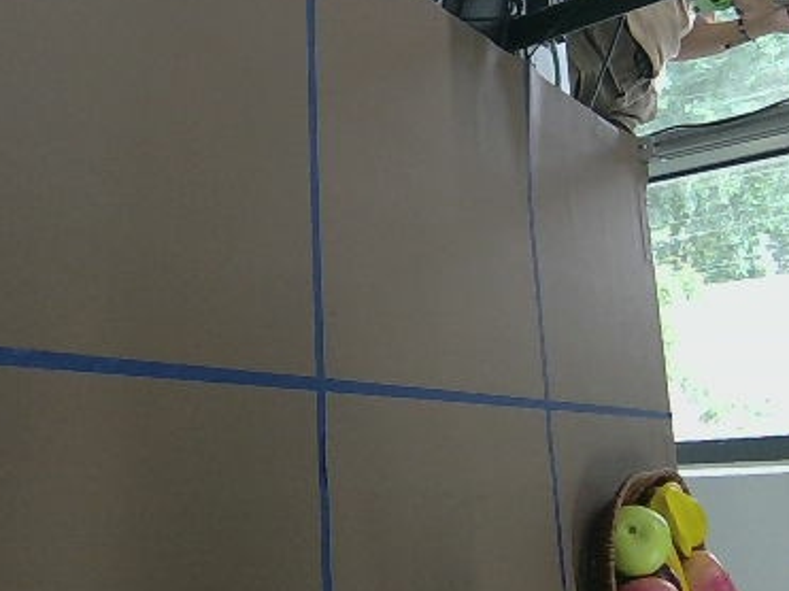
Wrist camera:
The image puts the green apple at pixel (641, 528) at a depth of 108.9 cm.
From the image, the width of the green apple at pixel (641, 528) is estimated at 6.4 cm.
